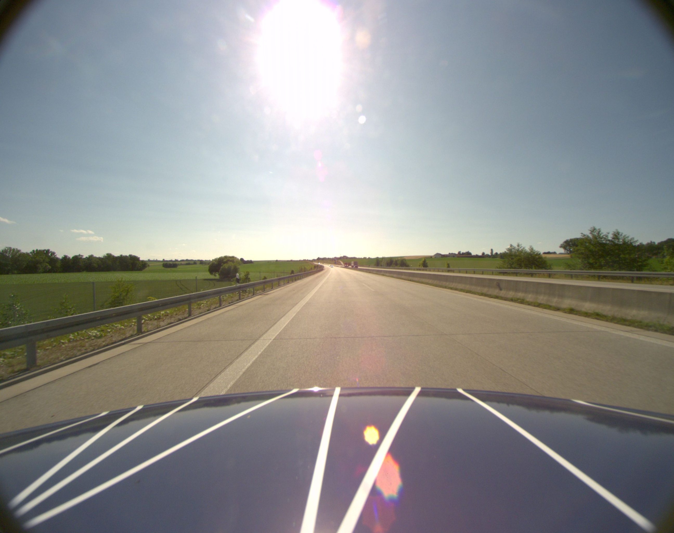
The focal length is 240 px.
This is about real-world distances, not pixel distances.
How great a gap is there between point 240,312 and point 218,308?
4.39ft

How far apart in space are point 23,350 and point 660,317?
1175 centimetres

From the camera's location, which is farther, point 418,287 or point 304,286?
point 304,286

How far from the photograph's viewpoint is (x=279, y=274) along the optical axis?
28.2 meters

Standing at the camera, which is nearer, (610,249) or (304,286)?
(304,286)

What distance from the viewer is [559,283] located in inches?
701

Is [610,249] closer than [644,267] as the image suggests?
No

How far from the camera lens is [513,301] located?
9.08m

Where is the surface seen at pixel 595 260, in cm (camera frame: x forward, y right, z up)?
(2309, 2510, 82)

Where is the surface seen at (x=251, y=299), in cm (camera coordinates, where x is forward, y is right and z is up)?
(1265, -464, -165)

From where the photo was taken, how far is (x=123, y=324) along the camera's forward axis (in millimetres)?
5310

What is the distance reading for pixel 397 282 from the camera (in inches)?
842

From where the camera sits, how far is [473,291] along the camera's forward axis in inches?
468

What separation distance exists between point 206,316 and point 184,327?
4.40 ft

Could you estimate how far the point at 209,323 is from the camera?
739 cm

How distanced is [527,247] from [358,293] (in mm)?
29232

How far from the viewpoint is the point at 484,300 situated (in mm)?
10112

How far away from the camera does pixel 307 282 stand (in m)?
25.1

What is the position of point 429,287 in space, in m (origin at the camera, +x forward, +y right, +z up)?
(16.26, 6.28, -1.25)

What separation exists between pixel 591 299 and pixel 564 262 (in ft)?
83.1

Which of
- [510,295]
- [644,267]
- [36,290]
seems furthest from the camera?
[36,290]

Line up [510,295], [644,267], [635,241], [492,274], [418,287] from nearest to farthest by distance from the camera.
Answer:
[510,295], [418,287], [644,267], [635,241], [492,274]

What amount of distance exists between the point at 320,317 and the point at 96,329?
17.1 ft
